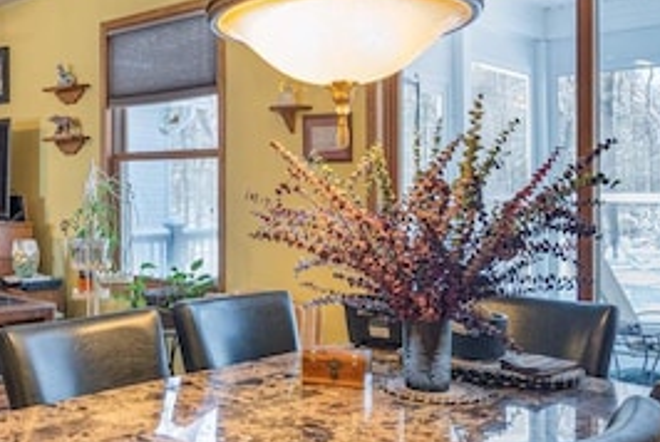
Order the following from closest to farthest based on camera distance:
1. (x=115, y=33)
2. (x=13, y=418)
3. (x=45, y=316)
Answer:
1. (x=13, y=418)
2. (x=45, y=316)
3. (x=115, y=33)

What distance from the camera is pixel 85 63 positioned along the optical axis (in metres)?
5.09

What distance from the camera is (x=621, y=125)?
11.3ft

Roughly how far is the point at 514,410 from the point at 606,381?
1.70 feet

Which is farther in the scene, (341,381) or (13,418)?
(341,381)

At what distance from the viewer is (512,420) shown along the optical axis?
1.71 m

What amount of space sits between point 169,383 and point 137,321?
10.6 inches

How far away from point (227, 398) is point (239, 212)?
2615mm

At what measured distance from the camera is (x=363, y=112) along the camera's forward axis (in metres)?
3.84

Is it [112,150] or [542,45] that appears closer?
[542,45]

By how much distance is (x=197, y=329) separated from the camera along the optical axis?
2227 millimetres

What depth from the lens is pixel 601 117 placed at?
11.3 feet

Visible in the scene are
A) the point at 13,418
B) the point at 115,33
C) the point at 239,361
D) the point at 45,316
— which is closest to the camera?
the point at 13,418

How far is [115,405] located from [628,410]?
3.29 ft

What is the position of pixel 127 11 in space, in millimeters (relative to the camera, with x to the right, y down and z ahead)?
(-1333, -1375, 4815)

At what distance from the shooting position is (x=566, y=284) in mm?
2521

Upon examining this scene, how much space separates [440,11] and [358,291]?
767 mm

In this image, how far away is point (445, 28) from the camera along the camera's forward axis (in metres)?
1.82

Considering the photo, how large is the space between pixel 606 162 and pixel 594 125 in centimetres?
16

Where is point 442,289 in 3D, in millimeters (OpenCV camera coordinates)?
(239, 156, 1814)

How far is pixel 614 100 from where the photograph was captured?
11.3ft

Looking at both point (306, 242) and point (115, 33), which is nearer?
point (306, 242)

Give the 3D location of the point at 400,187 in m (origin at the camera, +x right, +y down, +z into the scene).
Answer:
(0.32, -0.16, 3.91)
